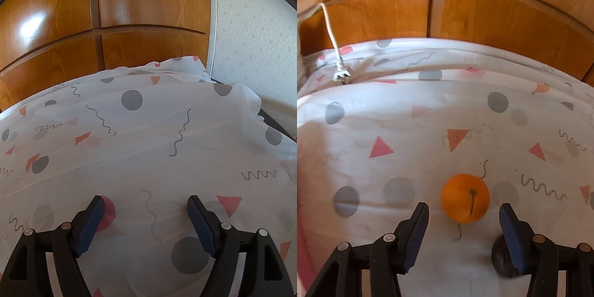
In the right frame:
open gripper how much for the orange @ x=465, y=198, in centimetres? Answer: To fit around the orange @ x=465, y=198, the fingers should spread 4.0 centimetres.
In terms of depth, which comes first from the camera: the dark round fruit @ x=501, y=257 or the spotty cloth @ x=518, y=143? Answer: Comparing the dark round fruit @ x=501, y=257 with the spotty cloth @ x=518, y=143, the nearer to the camera is the dark round fruit.
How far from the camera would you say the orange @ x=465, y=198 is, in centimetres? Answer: Seen from the camera, the orange @ x=465, y=198 lies at a depth of 11.7 centimetres.
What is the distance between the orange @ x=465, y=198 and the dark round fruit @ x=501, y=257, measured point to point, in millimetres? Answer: The Euclidean distance from the orange @ x=465, y=198 to the dark round fruit @ x=501, y=257 measures 56 millimetres.
